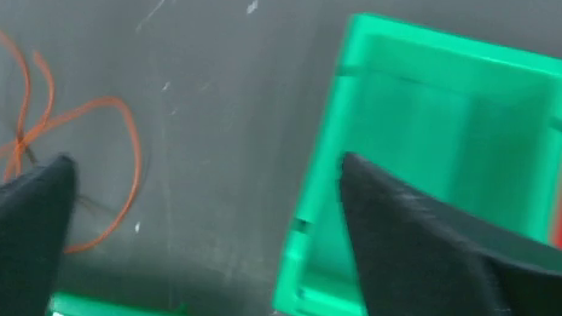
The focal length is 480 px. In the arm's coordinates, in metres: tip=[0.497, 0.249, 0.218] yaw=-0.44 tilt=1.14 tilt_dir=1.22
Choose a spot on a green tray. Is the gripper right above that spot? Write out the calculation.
Green tray: at (462, 116)
Spot straight below the gripper: (259, 197)
Gap right in the picture ≈ 0.138 m
Gap up in the picture ≈ 0.052 m
Picture right, in the arm's axes = (cos(yaw), sin(yaw)) = (cos(-0.44), sin(-0.44)) = (0.905, -0.426)
Picture up, in the arm's axes = (-sin(yaw), cos(yaw)) = (0.426, 0.905)
Move = gap right × picture right + gap up × picture up = 0.138 × (0.905, -0.426) + 0.052 × (0.426, 0.905) = (0.147, -0.012) m
New position = tip + move = (0.497, 0.249) + (0.147, -0.012) = (0.644, 0.237) m
Distance to move = √(0.147² + (-0.012)²) = 0.147 m
Lined up (within 0.02 m)? 0.147 ≥ 0.02, so no
